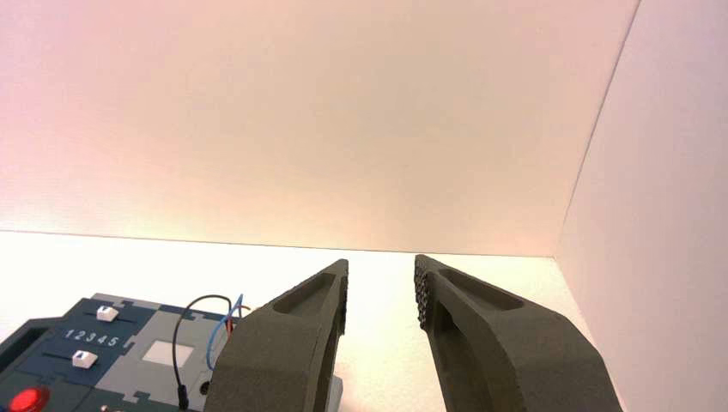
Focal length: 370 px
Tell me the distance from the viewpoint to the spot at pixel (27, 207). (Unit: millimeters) 681 millimeters
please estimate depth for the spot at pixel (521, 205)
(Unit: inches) 22 inches
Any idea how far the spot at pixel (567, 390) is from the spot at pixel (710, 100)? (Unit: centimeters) 41 centimeters
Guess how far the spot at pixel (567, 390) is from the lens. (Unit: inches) 3 inches
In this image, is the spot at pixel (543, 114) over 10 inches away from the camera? yes
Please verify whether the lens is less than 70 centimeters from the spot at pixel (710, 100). yes
